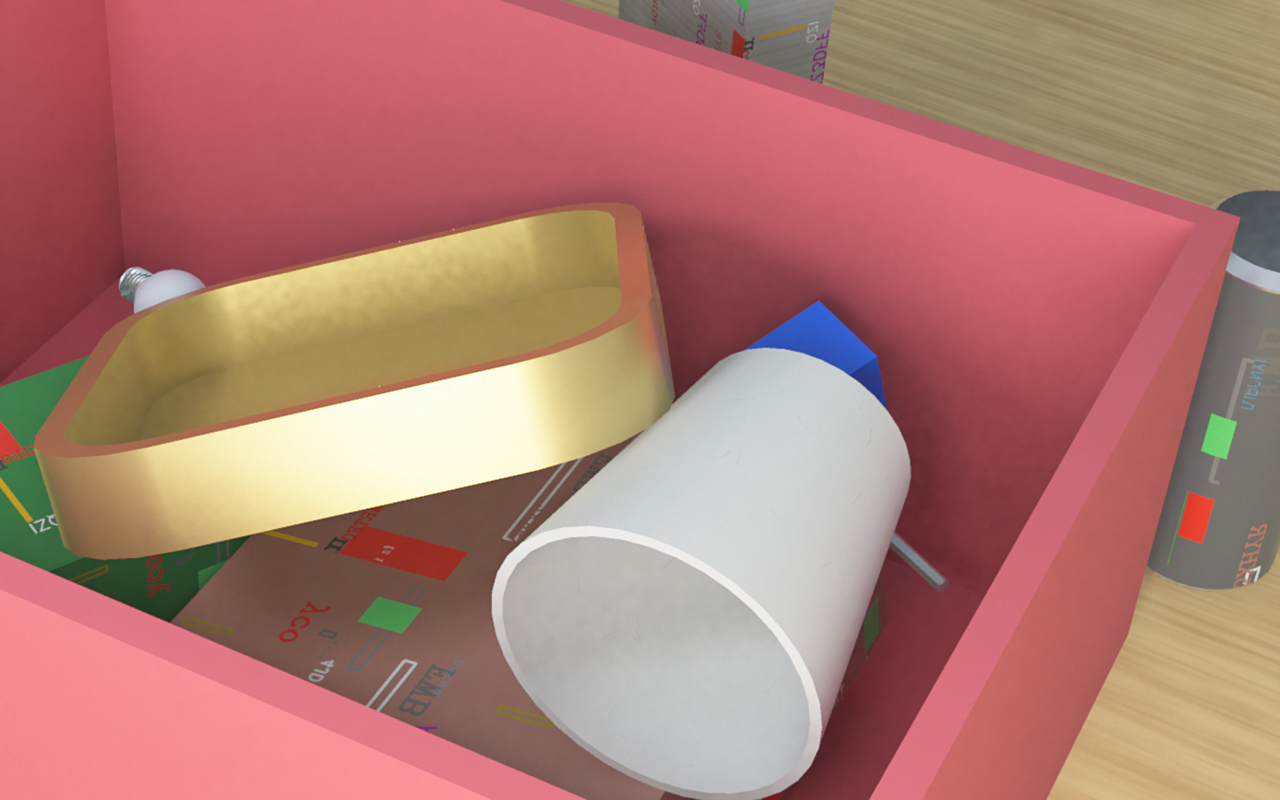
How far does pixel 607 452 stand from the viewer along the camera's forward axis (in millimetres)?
778

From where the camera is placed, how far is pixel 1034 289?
773 millimetres

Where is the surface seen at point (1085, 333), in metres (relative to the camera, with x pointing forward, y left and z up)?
(0.774, -0.135, 0.020)

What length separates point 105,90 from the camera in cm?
90.0

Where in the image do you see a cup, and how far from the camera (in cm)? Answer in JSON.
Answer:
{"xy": [671, 639], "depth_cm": 68.2}

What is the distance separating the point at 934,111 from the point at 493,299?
341 millimetres

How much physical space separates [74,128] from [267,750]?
14.74 inches

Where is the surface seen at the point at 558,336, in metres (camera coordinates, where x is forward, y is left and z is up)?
(0.748, 0.024, 0.019)

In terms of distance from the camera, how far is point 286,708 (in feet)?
1.861

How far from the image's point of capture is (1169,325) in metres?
0.697

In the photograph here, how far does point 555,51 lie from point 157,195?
0.633 ft

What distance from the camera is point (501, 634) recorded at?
649 mm

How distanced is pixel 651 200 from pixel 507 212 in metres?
0.057

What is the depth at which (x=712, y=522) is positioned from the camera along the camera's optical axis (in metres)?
0.608

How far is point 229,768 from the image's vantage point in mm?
589

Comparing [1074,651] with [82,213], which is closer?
[1074,651]

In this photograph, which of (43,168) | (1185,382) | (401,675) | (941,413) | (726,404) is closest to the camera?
(726,404)

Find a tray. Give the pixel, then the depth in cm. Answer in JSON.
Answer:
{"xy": [351, 350], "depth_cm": 78.8}

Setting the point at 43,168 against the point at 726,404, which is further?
the point at 43,168
